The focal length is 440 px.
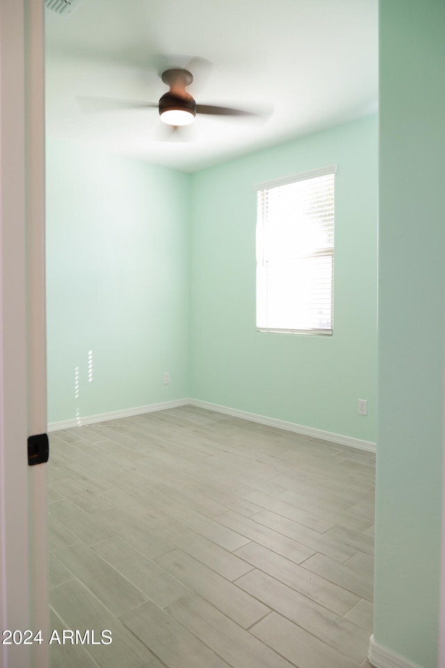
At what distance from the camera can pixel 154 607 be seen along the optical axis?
180cm

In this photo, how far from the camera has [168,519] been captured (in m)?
2.55

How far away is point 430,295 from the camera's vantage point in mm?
1354

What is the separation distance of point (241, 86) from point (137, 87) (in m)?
0.75

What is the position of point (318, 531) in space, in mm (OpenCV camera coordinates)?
(528, 1088, 2428)

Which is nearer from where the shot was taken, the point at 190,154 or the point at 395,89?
the point at 395,89

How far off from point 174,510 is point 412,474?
166 cm

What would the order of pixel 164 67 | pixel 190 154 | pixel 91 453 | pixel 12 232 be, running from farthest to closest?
pixel 190 154 → pixel 91 453 → pixel 164 67 → pixel 12 232

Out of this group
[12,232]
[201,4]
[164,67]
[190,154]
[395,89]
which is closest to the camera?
[12,232]

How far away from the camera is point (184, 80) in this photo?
2.99 meters

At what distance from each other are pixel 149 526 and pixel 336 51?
3031mm

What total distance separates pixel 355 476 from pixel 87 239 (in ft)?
11.1

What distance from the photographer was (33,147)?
0.88 m

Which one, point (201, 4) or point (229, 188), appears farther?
point (229, 188)

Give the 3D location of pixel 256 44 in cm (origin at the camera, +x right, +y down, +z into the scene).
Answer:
(21, -173, 262)

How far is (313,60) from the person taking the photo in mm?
2797

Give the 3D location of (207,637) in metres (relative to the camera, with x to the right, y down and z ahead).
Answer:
(-0.06, 1.13, 1.63)

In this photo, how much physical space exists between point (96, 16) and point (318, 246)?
2514mm

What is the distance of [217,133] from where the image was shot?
4027 mm

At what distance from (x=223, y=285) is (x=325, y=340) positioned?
1523mm

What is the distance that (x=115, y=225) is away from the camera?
478 centimetres

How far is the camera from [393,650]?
148 centimetres

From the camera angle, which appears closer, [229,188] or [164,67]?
[164,67]
